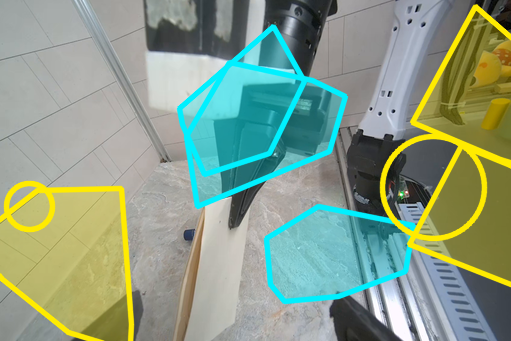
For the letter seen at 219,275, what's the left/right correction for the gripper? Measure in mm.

left: 12 mm

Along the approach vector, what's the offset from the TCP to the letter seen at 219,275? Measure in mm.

approx. 60 mm

